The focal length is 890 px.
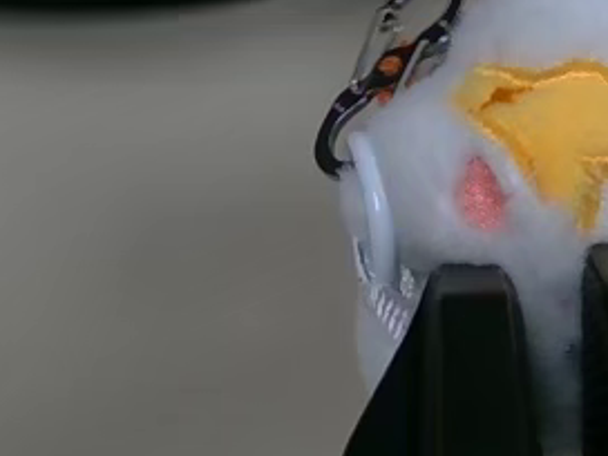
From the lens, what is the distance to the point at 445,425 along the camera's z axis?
0.214ft

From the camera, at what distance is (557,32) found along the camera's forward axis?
101 mm

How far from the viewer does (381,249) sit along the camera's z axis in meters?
0.10

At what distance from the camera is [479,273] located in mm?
84

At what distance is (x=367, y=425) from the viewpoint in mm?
72

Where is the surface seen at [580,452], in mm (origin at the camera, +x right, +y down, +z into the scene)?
(29, 23, 89)

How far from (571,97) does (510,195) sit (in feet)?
0.05

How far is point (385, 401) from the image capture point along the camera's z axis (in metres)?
0.07

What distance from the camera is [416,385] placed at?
7.2cm

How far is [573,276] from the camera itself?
89mm

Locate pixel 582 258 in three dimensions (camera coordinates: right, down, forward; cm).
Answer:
(2.9, 0.3, 8.9)

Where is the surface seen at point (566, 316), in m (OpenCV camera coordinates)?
(0.027, 0.009, 0.088)

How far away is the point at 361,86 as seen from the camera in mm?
123
